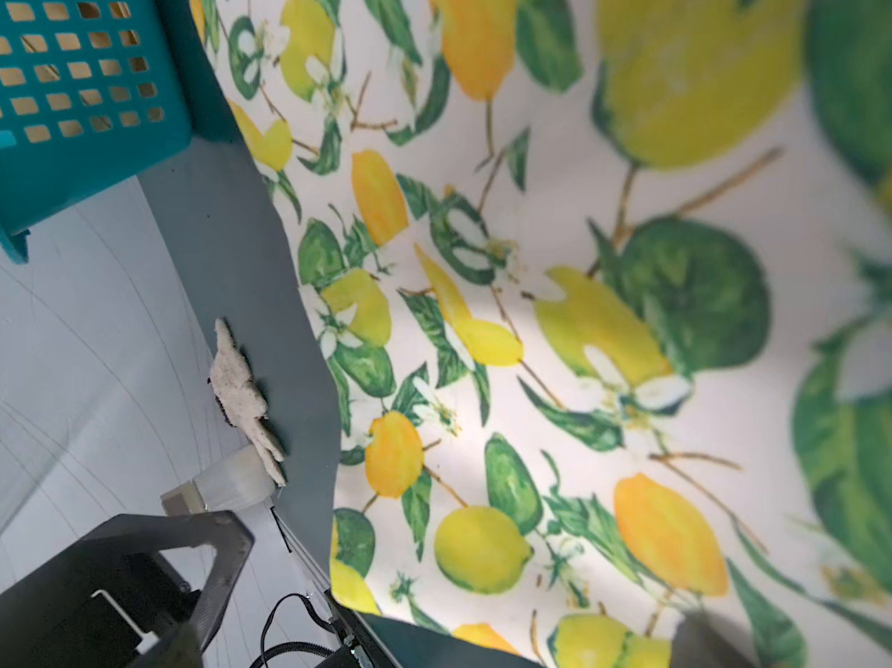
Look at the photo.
Prompt: With respect to the picture, does the cloth @ [693, 222] head down or up to reach the teal basket @ [35, 62]?
Response: up

Prompt: Taking the teal basket @ [35, 62] as the reference point, is the cloth @ [693, 222] to the right or to the left in the picture?
Response: right

Prompt: To reach the teal basket @ [35, 62], which is stationary, would the cloth @ [693, 222] move closer to the camera or farther from the camera?
Response: farther

